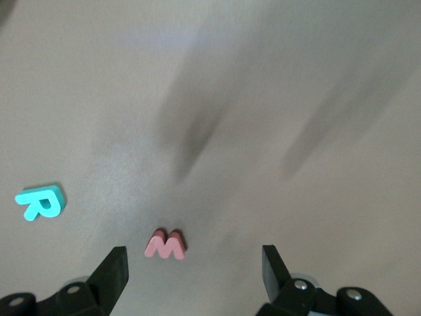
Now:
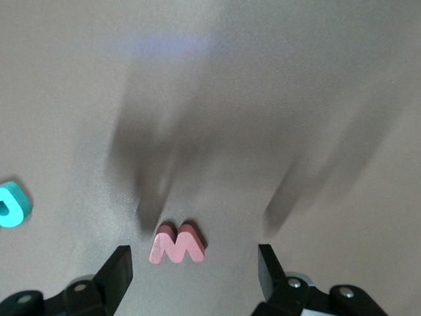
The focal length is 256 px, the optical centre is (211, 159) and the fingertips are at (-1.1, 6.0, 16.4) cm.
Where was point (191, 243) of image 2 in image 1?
[176, 246]
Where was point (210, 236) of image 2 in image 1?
[191, 242]
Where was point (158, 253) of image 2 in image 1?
[151, 249]
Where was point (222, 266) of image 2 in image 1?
[196, 265]
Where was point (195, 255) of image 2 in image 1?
[177, 254]
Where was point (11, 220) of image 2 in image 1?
[51, 212]
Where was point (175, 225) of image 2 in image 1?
[167, 232]
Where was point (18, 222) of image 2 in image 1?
[56, 213]
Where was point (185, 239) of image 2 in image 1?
[173, 242]
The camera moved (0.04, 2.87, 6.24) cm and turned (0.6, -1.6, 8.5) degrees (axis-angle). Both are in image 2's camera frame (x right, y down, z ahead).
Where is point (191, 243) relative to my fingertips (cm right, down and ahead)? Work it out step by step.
Match in image 1: (176, 246)
Lens distortion: small
Without the rotation = (176, 246) rotated by (-0.6, 1.6, -8.5) degrees = (197, 252)
Shift in y = 252 - 243 = 9 px, too small to triangulate
Depth ≈ 15.9 cm
Right of the camera = (x - centre x) · depth / focal length = (191 - 211) · 15.9 / 256 = -1.2 cm
Down from the camera = (y - centre y) · depth / focal length = (243 - 159) · 15.9 / 256 = 5.2 cm
From the fingertips = (right, down, depth) - fingertips = (-1.2, 5.2, 15.9) - (-1.1, 6.0, 16.4) = (-0.1, -0.8, -0.5) cm
If I closed now, would that point be between the fingertips? yes
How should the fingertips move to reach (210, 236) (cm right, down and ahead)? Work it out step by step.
Match in image 1: (191, 242)
Lens distortion: small, but the point shifts too little to triangulate reliably
Depth ≈ 16.8 cm
Right of the camera = (x - centre x) · depth / focal length = (210 - 211) · 16.8 / 256 = -0.1 cm
Down from the camera = (y - centre y) · depth / focal length = (236 - 159) · 16.8 / 256 = 5.1 cm
From the fingertips = (right, down, depth) - fingertips = (-0.1, 5.1, 16.8) - (-1.1, 6.0, 16.4) = (1.0, -0.9, 0.4) cm
If I closed now, would that point be between the fingertips? maybe
